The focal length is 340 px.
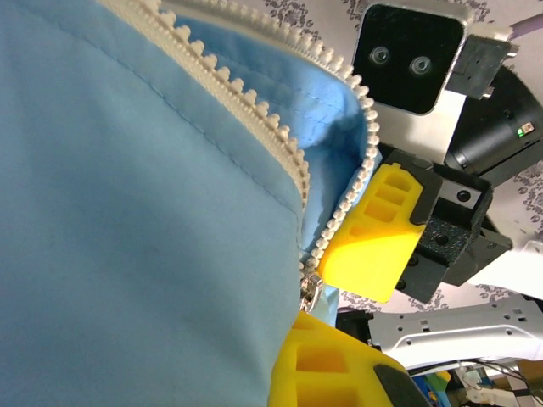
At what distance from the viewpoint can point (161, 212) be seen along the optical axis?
61 mm

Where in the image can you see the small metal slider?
[310,292]

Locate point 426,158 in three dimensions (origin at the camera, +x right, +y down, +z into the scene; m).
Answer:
(0.084, -0.025, 0.175)

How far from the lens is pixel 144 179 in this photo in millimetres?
60

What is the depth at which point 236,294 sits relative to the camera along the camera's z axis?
62 millimetres

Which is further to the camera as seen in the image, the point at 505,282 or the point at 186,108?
the point at 505,282

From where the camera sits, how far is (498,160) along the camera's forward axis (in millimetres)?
224

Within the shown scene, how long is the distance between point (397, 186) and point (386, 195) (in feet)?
0.035

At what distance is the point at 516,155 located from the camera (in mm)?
221

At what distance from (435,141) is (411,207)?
0.067m

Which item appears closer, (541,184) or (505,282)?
(505,282)

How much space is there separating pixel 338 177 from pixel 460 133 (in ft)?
0.538

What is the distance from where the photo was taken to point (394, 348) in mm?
388

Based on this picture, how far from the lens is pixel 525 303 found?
0.373 m

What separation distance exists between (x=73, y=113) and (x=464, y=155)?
0.237 metres

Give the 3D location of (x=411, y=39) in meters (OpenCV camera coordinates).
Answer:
(0.061, -0.070, 0.139)

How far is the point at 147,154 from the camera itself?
0.201 feet

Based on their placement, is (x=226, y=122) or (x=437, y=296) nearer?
(x=226, y=122)
